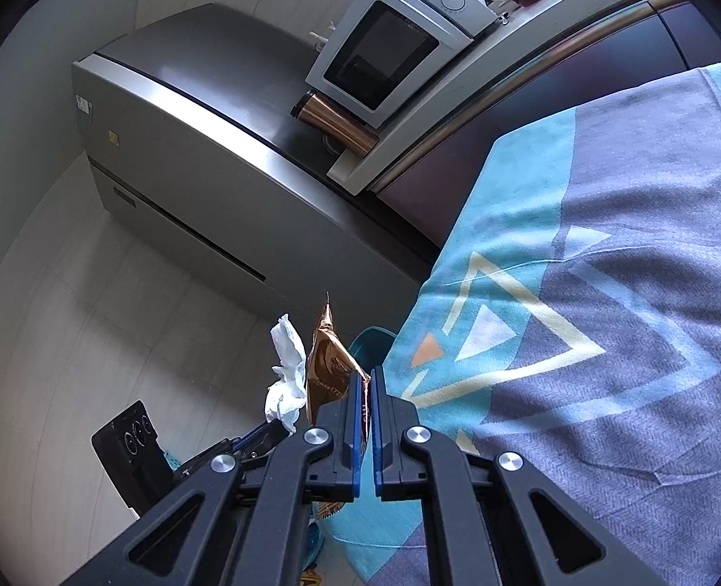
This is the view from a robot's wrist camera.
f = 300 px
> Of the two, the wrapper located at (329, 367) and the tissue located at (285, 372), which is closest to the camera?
the wrapper
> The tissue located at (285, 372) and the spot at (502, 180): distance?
roughly 27.2 centimeters
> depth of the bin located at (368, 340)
roughly 46.4 centimeters
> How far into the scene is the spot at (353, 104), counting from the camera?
roughly 66.4 centimeters
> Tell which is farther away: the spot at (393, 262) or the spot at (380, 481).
the spot at (393, 262)
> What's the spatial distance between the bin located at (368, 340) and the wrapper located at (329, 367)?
roughly 31.8 centimeters
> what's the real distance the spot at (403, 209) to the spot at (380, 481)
roughly 65.1 centimeters
